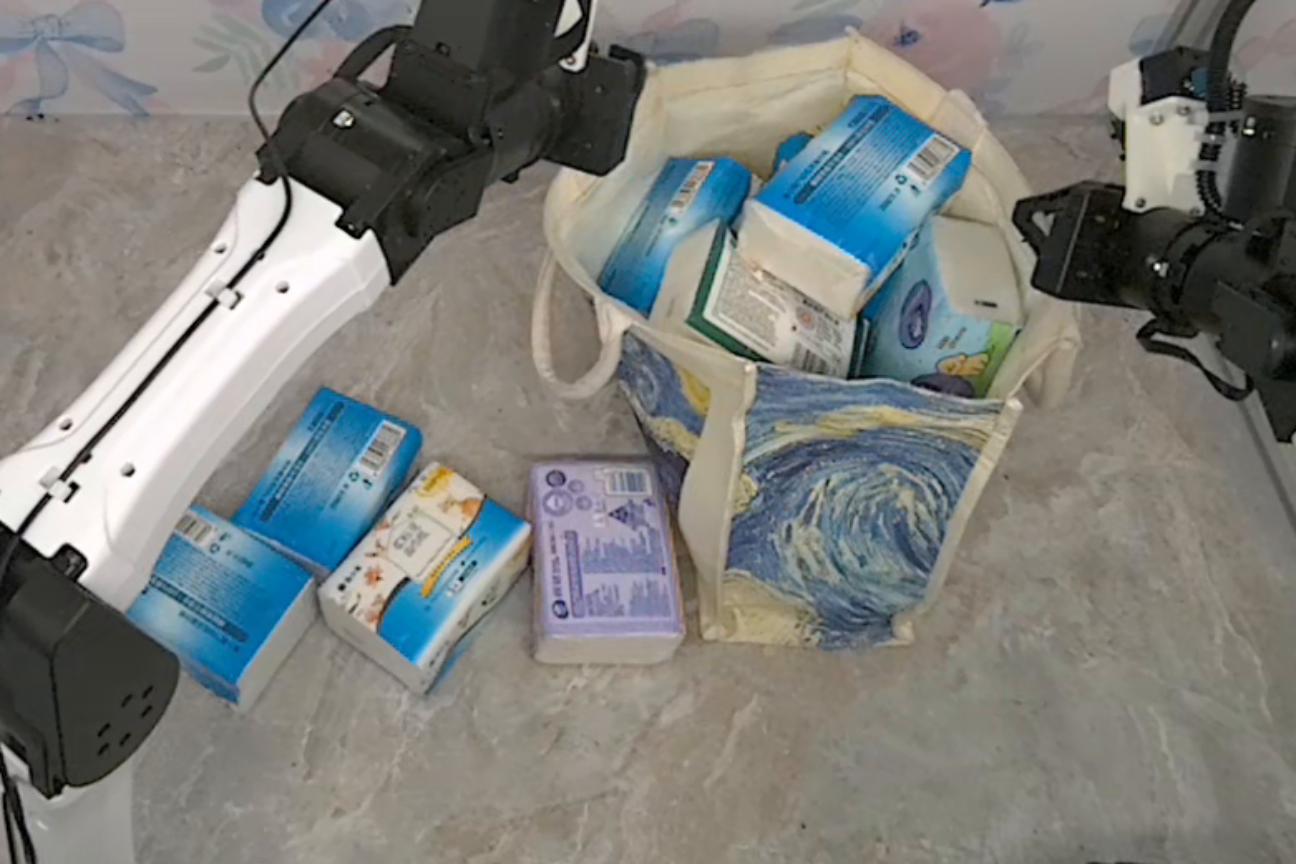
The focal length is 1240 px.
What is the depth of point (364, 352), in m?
1.06
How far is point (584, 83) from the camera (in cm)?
67.3
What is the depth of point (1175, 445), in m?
1.01
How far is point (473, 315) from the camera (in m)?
1.10
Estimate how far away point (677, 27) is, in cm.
118.9
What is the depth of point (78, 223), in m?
1.16
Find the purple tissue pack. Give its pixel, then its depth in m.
(601, 513), 0.911 m
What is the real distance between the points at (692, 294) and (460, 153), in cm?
32.0
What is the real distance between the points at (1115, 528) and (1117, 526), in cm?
0.2
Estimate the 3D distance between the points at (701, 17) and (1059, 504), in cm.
53.0
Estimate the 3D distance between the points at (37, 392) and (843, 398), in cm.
66.7
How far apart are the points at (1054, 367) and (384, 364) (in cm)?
52.9
